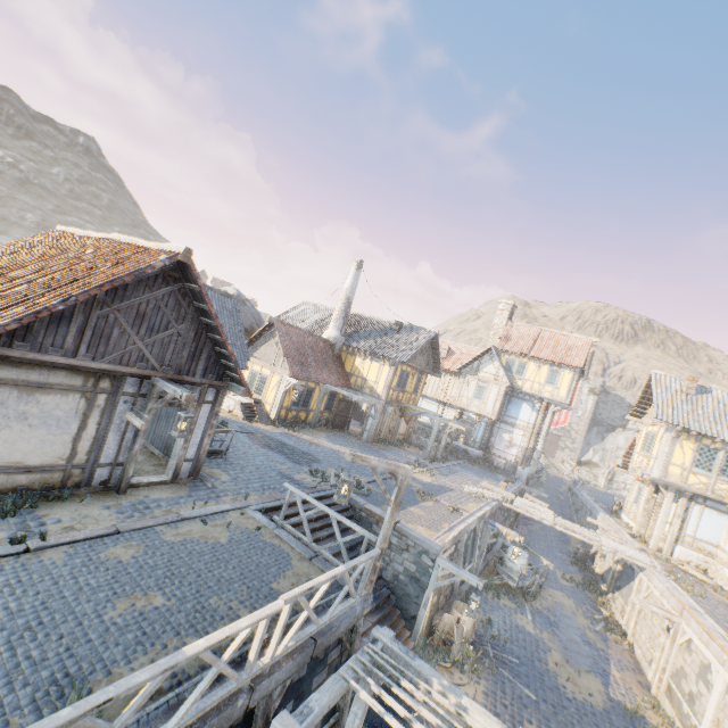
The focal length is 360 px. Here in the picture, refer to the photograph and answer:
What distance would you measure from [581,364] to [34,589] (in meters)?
32.0

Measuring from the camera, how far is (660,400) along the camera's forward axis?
20.4m

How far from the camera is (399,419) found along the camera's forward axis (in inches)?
1057

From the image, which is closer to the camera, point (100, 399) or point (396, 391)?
point (100, 399)

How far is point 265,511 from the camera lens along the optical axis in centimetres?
1060

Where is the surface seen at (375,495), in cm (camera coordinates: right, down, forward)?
(49, 534, 1480)

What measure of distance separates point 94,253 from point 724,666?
819 inches

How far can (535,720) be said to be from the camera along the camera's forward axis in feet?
34.2

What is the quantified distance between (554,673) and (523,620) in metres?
2.72

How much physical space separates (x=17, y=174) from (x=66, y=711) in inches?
3897

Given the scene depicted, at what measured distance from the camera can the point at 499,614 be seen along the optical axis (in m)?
15.2

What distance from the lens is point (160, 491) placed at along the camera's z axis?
9.57 metres

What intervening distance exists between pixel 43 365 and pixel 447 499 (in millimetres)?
15838

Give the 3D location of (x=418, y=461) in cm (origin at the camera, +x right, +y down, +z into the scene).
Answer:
(346, 623, 2331)

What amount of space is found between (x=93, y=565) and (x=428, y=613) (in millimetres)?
9972

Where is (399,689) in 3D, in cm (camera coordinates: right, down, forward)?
(61, 551, 616)

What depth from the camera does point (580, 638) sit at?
50.6 feet

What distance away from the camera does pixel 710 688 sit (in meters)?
11.1

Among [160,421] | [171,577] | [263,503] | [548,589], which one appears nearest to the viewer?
[171,577]

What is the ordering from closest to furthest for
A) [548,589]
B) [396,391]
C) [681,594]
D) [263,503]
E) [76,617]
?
[76,617] < [263,503] < [681,594] < [548,589] < [396,391]

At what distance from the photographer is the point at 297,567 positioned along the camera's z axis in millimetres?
8273

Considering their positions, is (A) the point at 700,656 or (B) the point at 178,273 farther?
(A) the point at 700,656
